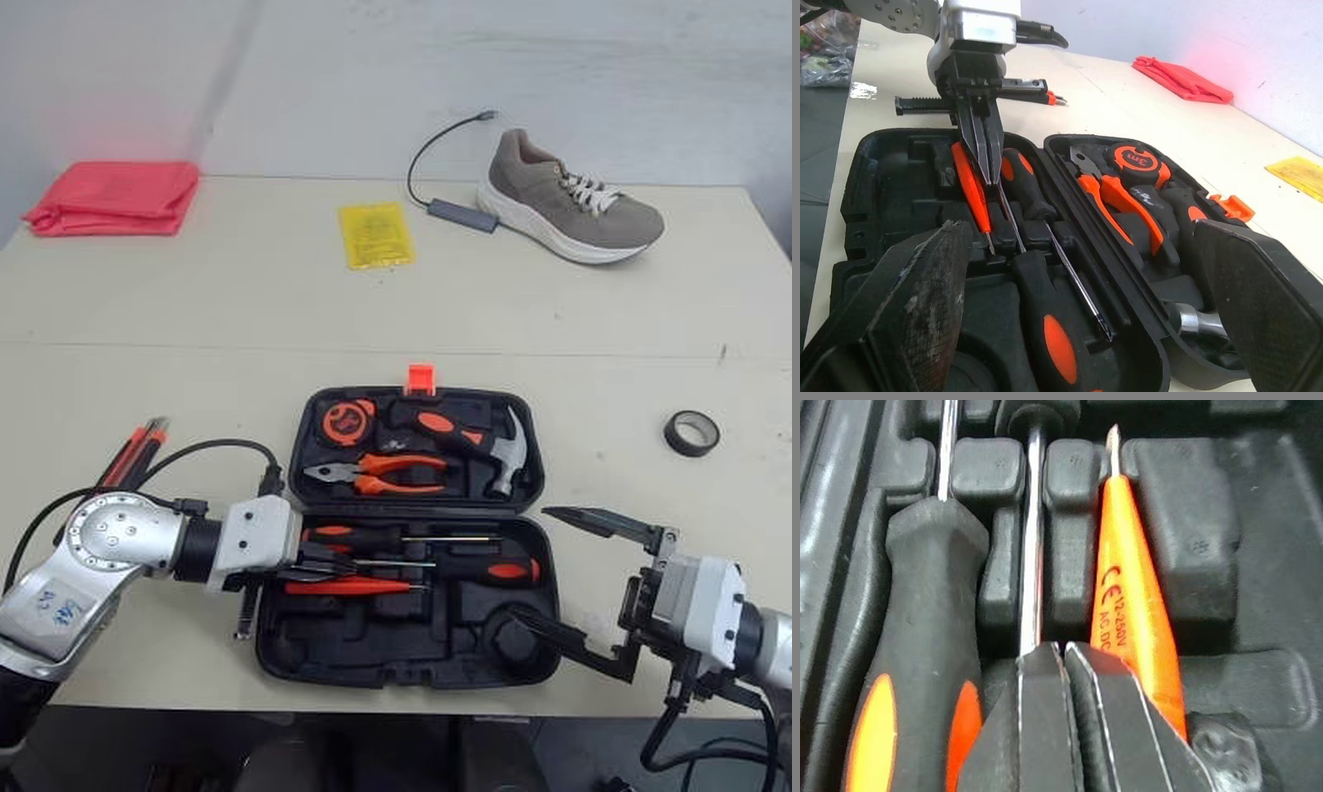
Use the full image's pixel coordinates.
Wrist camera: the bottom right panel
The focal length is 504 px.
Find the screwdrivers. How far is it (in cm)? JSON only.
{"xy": [915, 750], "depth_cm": 8.6}
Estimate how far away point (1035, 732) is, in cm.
6.5
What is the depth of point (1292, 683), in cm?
11.9
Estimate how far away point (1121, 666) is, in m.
0.079
